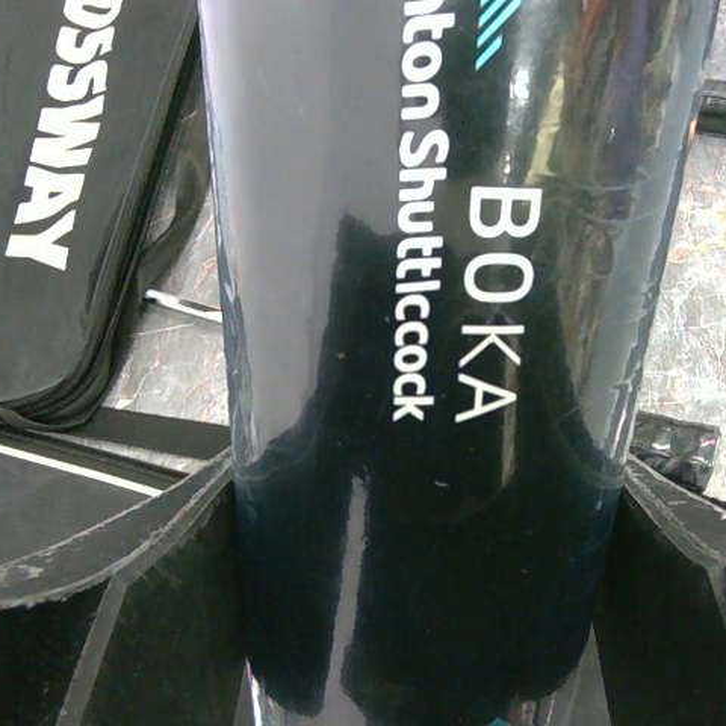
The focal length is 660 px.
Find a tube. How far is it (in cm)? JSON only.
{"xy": [452, 135], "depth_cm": 6.8}
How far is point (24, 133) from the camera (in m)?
0.433
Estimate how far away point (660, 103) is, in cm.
7.3
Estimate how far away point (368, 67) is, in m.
0.067
